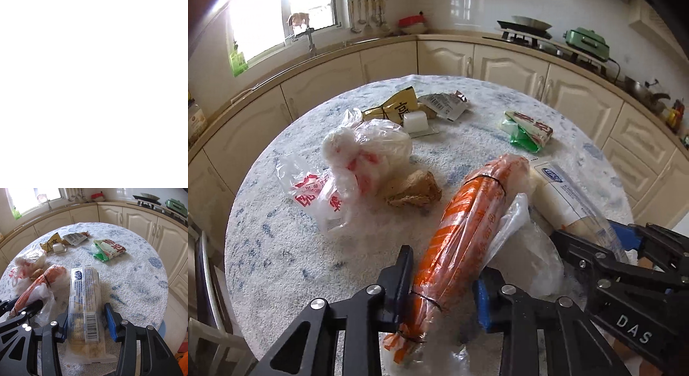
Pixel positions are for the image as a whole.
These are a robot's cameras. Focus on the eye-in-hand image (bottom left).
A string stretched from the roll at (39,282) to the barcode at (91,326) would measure 10.0 centimetres.
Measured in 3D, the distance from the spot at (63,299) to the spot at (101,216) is 120.0 centimetres.
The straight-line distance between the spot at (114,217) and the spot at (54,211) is 65.9 centimetres.
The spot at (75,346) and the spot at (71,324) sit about 2.5 centimetres from each other.
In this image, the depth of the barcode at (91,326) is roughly 8.2 centimetres.
